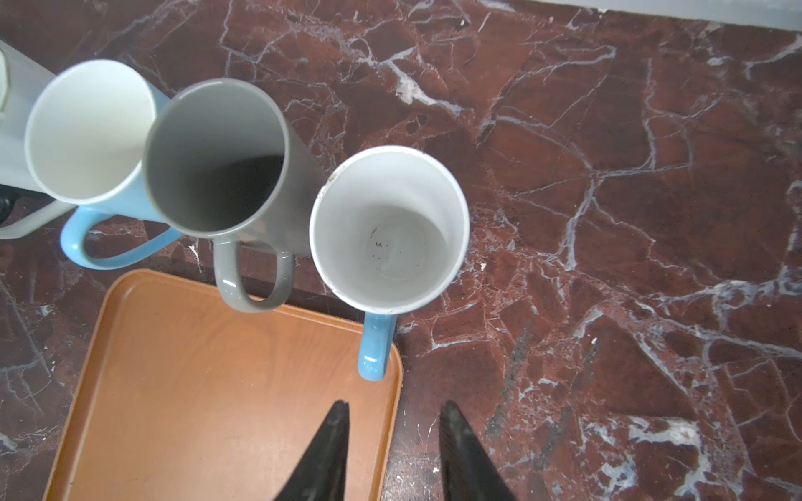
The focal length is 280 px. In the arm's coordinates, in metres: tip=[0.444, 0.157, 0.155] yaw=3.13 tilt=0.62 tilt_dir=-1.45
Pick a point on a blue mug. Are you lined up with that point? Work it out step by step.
Blue mug: pixel (96, 110)
Where the gripper would land if it went straight down: (403, 343)
Error right in the picture ≈ -0.197 m
Error up in the picture ≈ 0.151 m
Picture right, in the arm's axes = (cos(yaw), sin(yaw)) = (cos(3.13), sin(3.13)) = (-1.000, 0.012)
Picture up, in the arm's axes = (-sin(yaw), cos(yaw)) = (-0.012, -1.000)
Move = error right × picture right + error up × picture up = -0.197 × (-1.000, 0.012) + 0.151 × (-0.012, -1.000) = (0.195, -0.153) m
New position = tip + move = (0.444, 0.157) + (0.195, -0.153) = (0.639, 0.004) m
Distance to move = √(0.195² + (-0.153)²) = 0.248 m
Lined up (within 0.02 m)? 0.248 ≥ 0.02, so no
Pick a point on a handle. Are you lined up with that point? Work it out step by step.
Handle: pixel (240, 301)
Where the gripper would land if it went straight down: (403, 343)
Error right in the picture ≈ -0.086 m
Error up in the picture ≈ 0.034 m
Picture right, in the arm's axes = (cos(yaw), sin(yaw)) = (cos(3.13), sin(3.13)) = (-1.000, 0.012)
Picture up, in the arm's axes = (-sin(yaw), cos(yaw)) = (-0.012, -1.000)
Move = error right × picture right + error up × picture up = -0.086 × (-1.000, 0.012) + 0.034 × (-0.012, -1.000) = (0.086, -0.035) m
New position = tip + move = (0.444, 0.157) + (0.086, -0.035) = (0.530, 0.122) m
Distance to move = √(0.086² + (-0.035)²) = 0.093 m
Lined up (within 0.02 m)? 0.093 ≥ 0.02, so no
